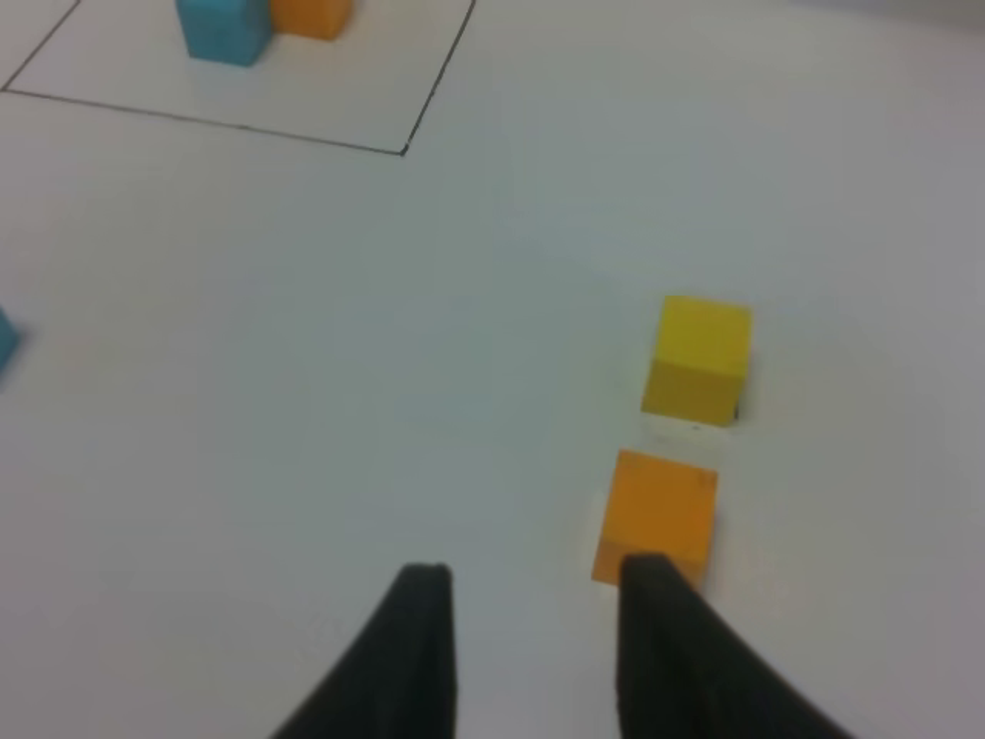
The yellow block at (699, 368) is roughly 4 cm across.
The estimate for the length of the yellow block at (699, 368) is 5 cm.
Going straight from the orange block at (662, 499) to the yellow block at (699, 368) covers 7 cm.
